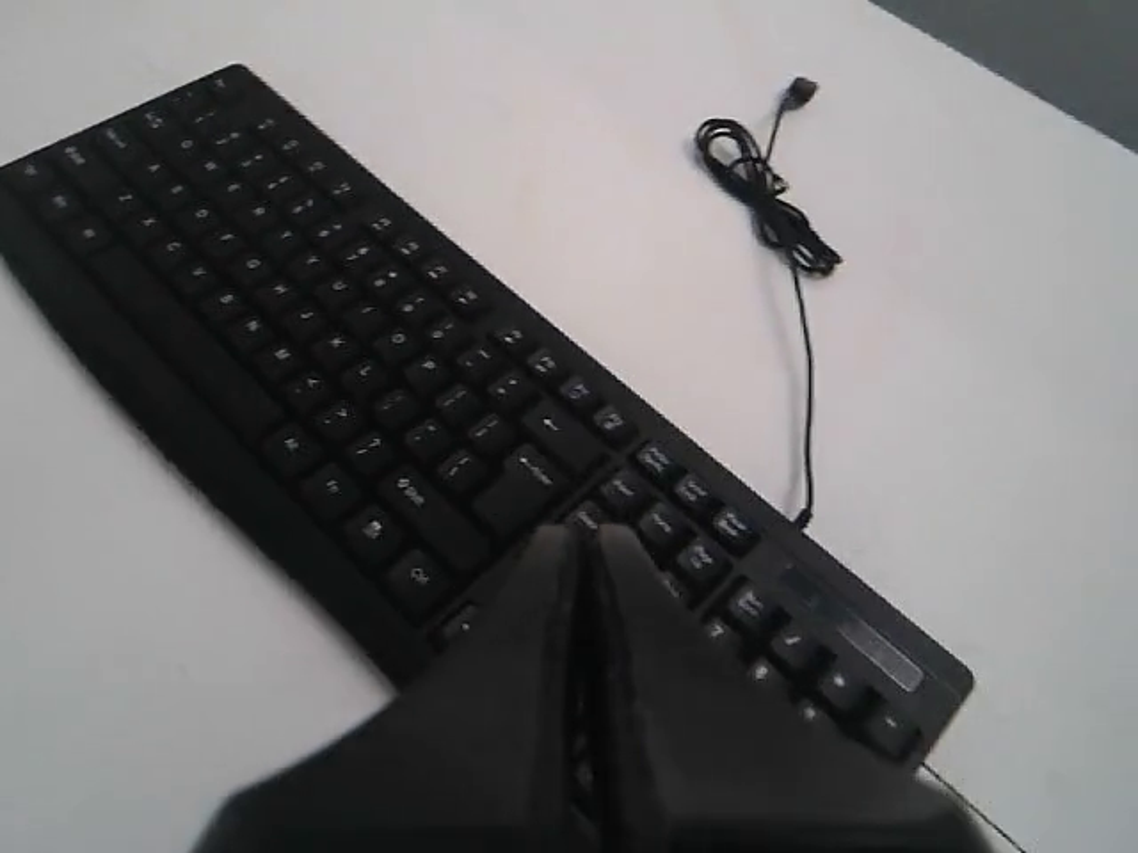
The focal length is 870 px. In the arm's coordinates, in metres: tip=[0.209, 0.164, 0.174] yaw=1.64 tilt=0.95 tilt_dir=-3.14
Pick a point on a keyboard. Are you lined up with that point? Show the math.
Keyboard: at (356, 374)
Where the gripper would land, going straight down: (496, 829)
Offset right in the image ≈ -0.064 m
Offset up in the image ≈ 0.156 m
Image right, in the arm's axes = (cos(yaw), sin(yaw)) = (cos(1.64), sin(1.64)) = (-0.069, 0.998)
Image up, in the arm's axes = (-sin(yaw), cos(yaw)) = (-0.998, -0.069)
Move = offset right × image right + offset up × image up = -0.064 × (-0.069, 0.998) + 0.156 × (-0.998, -0.069) = (-0.151, -0.075) m
Target = tip + move = (0.209, 0.164) + (-0.151, -0.075) = (0.058, 0.089) m
Length of the move = √((-0.151)² + (-0.075)²) = 0.169 m
Lined up (within 0.02 m)? 0.169 ≥ 0.02, so no
